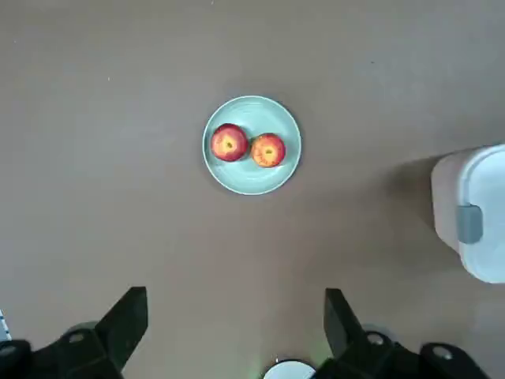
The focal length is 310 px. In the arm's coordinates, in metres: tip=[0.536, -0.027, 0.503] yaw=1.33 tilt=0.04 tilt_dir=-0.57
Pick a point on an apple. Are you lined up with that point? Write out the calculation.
Apple: pixel (229, 141)
Going straight down, the gripper lands at: (257, 178)
Gap right in the image ≈ -0.051 m
Gap up in the image ≈ 0.076 m
Image right, in the arm's axes = (cos(yaw), sin(yaw)) = (cos(1.33), sin(1.33)) = (0.238, 0.971)
Image up, in the arm's axes = (-sin(yaw), cos(yaw)) = (-0.971, 0.238)
Move = gap right × image right + gap up × image up = -0.051 × (0.238, 0.971) + 0.076 × (-0.971, 0.238) = (-0.086, -0.031) m
New position = tip + move = (0.536, -0.027) + (-0.086, -0.031) = (0.450, -0.058) m
Distance to move = √((-0.086)² + (-0.031)²) = 0.091 m
Lined up (within 0.02 m)? 0.091 ≥ 0.02, so no
